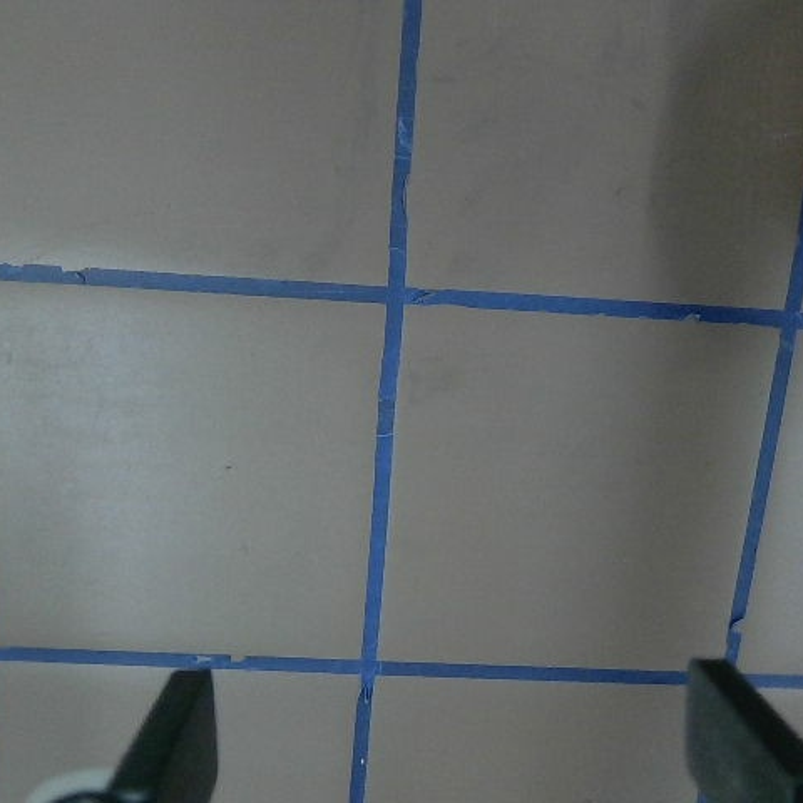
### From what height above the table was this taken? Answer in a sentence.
The camera is 18 inches above the table.

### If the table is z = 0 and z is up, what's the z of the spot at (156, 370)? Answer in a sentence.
Relative to the table, the height of the spot at (156, 370) is 0 inches.

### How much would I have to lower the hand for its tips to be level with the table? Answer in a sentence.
The tool tip's height over the table is 12 inches.

